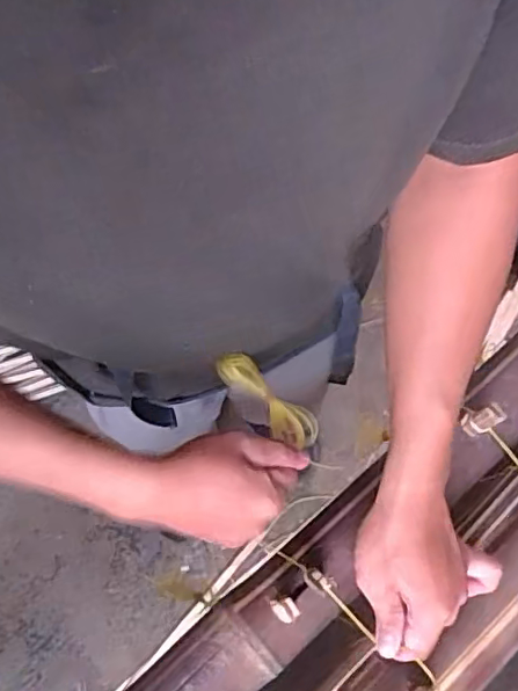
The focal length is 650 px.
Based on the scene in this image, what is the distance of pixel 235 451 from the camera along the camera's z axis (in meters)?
0.470

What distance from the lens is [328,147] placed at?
1.026 feet

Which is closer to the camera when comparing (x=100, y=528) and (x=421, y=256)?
(x=421, y=256)

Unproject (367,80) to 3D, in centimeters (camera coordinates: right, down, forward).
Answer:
(4.6, -11.1, 28.1)

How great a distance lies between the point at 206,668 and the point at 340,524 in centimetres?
15.3

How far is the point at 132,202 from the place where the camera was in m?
0.289

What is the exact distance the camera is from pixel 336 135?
0.307 meters

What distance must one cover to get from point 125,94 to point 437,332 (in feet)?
0.910

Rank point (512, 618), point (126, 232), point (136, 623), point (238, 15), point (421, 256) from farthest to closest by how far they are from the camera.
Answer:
point (136, 623)
point (512, 618)
point (421, 256)
point (126, 232)
point (238, 15)

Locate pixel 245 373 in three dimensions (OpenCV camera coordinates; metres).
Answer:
(-0.012, 0.024, 0.547)

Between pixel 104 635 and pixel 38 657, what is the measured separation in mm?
141

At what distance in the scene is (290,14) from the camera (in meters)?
0.238

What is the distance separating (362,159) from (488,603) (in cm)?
37.8

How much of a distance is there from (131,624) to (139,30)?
1.349 metres

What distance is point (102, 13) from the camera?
8.31 inches

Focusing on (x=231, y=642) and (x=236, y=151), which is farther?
(x=231, y=642)

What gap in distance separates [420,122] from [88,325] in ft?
0.770

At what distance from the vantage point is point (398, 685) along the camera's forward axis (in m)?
0.485

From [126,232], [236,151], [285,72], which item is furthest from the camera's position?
[126,232]

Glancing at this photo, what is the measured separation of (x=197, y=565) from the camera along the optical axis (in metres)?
1.405

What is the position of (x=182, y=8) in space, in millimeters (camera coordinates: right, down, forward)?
(-25, -111, 220)

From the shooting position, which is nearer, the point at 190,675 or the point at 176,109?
the point at 176,109

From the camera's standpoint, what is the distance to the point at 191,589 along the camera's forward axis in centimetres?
139.1
